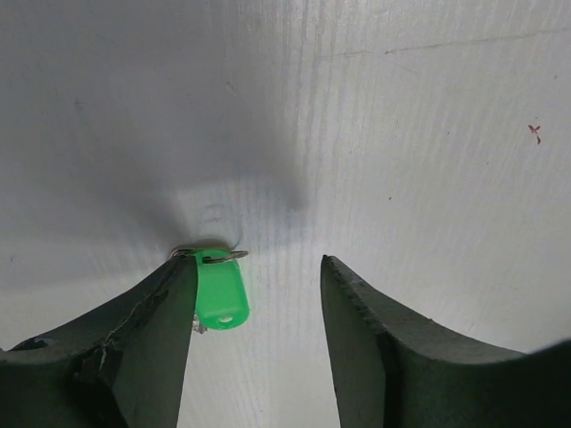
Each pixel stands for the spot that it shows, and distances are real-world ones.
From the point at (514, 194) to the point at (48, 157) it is 7.2in.
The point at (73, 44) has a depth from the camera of 4.3in.
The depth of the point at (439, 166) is 6.5in.
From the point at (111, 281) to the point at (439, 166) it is 5.4in.
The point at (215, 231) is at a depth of 6.3in.
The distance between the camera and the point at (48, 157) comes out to 5.0in.
